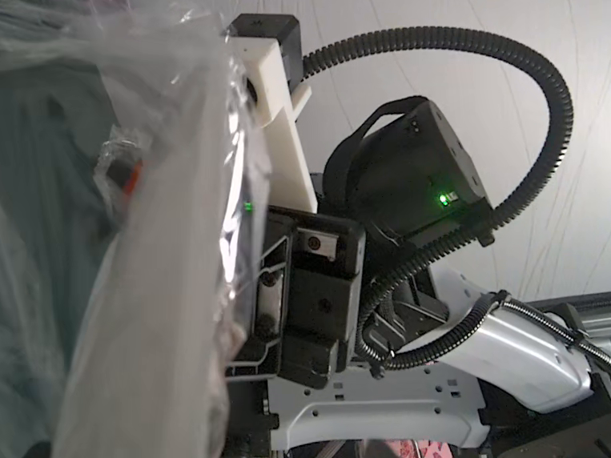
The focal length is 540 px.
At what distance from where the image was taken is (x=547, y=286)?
33.46 inches

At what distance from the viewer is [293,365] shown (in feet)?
0.806

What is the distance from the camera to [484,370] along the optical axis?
451 millimetres

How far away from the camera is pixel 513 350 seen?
441 mm

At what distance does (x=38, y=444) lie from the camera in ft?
0.286

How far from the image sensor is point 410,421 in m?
0.527

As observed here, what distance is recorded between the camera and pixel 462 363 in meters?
0.435

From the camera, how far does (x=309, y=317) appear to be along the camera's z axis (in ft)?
0.790
